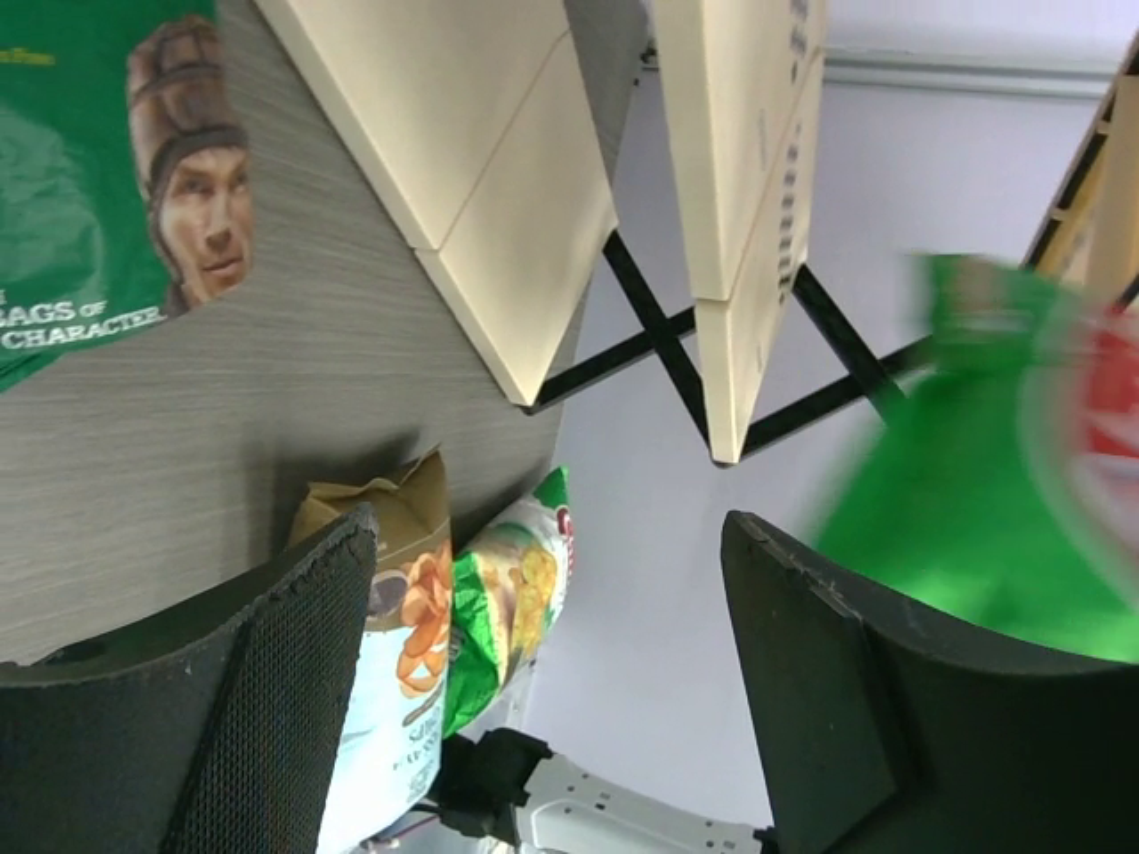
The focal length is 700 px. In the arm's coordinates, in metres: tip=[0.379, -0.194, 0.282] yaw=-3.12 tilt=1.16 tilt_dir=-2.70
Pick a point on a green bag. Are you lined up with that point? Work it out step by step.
Green bag: at (125, 150)
Going straight down, the gripper lands at: (21, 364)
Offset right in the image ≈ 0.043 m
Offset up in the image ≈ 0.060 m
Image right, in the arm's axes = (cos(yaw), sin(yaw)) = (cos(-3.12), sin(-3.12)) = (-1.000, -0.022)
Image up, in the arm's axes = (-sin(yaw), cos(yaw)) = (0.022, -1.000)
Move = offset right · image right + offset up · image up = 0.043 · (-1.000, -0.022) + 0.060 · (0.022, -1.000) = (-0.042, -0.061) m
Target = tip + move = (0.379, -0.194) + (-0.042, -0.061) = (0.337, -0.255) m
Length of the move = √((-0.042)² + (-0.061)²) = 0.074 m
Lined up (within 0.02 m)? 0.074 ≥ 0.02, so no
